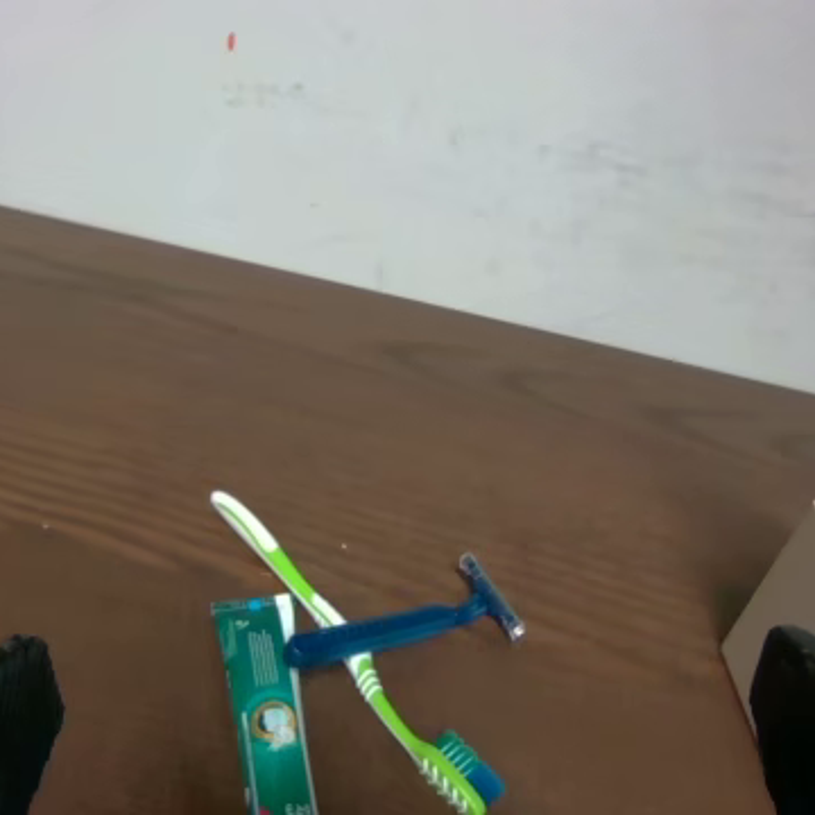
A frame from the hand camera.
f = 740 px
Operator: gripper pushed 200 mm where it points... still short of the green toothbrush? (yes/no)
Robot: No.
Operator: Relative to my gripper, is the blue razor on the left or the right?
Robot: left
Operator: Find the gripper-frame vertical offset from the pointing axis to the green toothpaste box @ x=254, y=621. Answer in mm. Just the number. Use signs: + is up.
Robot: -132
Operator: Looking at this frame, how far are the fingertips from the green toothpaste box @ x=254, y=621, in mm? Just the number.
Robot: 210
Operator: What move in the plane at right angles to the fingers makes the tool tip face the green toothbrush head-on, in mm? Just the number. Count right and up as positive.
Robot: 17, -152
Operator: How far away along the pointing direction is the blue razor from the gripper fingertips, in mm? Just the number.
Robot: 145
